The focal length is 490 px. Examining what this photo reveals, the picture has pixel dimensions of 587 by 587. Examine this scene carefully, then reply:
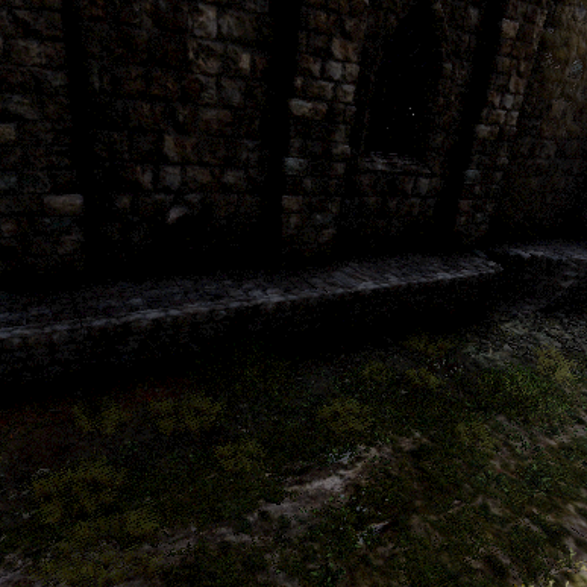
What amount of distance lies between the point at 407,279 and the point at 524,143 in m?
5.61

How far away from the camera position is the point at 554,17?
11.0 m

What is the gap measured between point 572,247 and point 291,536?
12258 mm

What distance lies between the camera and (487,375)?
8493mm

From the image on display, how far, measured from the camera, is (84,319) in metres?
6.82

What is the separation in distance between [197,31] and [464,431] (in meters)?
7.22

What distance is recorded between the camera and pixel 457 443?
6.57 meters

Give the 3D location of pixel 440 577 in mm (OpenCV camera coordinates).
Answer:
(1463, 2826, 4642)

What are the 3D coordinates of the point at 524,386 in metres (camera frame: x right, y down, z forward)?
(3.63, 1.48, 7.48)

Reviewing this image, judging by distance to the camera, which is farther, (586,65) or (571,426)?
(586,65)

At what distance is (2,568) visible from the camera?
4.22m

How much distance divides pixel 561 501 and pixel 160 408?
5268 millimetres

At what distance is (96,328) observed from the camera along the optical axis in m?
6.69

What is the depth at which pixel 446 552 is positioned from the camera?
4929 millimetres

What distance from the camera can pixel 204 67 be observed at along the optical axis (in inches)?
311

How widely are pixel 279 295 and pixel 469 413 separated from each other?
11.7 ft

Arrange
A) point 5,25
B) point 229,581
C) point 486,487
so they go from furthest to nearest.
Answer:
point 5,25 > point 486,487 > point 229,581

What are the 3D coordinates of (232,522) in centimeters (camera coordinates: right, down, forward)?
(-62, 238, 492)

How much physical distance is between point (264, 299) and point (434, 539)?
437 cm

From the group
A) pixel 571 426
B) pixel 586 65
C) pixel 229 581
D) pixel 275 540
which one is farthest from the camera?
pixel 586 65

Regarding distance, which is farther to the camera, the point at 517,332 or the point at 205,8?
the point at 517,332

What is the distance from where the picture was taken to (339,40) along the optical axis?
27.6 feet

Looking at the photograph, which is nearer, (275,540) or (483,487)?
(275,540)
